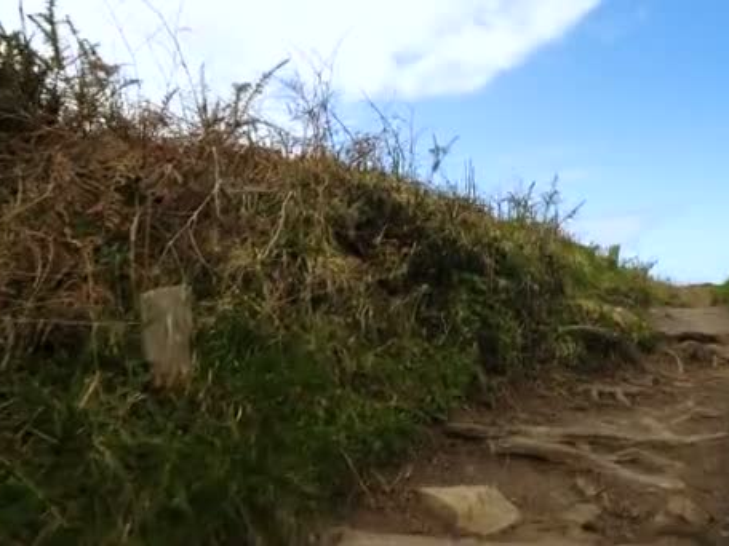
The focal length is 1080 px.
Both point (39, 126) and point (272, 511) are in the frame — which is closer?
point (272, 511)

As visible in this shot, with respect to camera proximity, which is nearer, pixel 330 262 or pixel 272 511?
pixel 272 511

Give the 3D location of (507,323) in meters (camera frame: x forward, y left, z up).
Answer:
(6.20, -0.82, -0.29)

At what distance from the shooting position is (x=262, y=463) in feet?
13.3

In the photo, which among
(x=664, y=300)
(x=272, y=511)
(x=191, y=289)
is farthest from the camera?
(x=664, y=300)

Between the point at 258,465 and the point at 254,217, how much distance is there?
5.40ft

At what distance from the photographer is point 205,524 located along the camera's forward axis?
3698mm

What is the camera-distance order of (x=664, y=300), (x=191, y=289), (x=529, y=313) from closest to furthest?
(x=191, y=289)
(x=529, y=313)
(x=664, y=300)

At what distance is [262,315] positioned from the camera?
4728 mm

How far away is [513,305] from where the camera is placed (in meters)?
6.39

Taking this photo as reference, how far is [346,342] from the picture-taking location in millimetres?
5054

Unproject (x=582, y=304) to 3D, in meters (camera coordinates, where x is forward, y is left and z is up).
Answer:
(7.04, -1.42, -0.20)

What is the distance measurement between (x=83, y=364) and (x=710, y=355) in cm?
478

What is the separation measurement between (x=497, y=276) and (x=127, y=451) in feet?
10.4

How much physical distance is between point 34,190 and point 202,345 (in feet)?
3.50

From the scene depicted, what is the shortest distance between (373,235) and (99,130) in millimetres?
1588

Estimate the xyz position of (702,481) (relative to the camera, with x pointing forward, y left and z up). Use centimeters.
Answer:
(512, -159, -98)

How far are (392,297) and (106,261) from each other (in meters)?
1.71

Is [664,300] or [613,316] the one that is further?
[664,300]

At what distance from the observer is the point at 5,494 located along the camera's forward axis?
3.31 metres

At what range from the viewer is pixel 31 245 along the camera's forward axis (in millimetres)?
4390

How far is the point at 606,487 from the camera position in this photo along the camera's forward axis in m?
5.01

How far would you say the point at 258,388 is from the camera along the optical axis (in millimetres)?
4349
